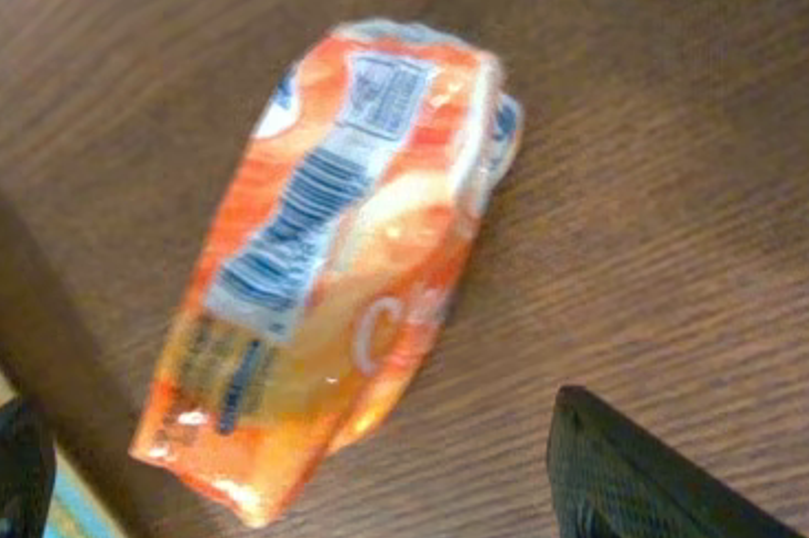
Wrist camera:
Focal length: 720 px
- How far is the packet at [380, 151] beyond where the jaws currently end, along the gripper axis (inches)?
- 0.8 in in the pointing direction.
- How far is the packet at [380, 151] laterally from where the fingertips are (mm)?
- It comes to 11 mm to the right.
